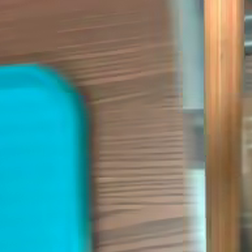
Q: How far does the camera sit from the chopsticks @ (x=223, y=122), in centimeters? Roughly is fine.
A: 8 centimeters.
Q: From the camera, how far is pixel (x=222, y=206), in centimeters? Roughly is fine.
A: Pixel (x=222, y=206) sits about 8 centimeters away.
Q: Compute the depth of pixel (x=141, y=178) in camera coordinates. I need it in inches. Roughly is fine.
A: I'd estimate 13 inches.
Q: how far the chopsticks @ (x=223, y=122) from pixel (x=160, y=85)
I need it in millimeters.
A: I get 249 millimeters.
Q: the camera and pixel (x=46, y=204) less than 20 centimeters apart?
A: no
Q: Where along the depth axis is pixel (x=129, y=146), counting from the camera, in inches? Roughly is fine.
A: 13 inches or so.
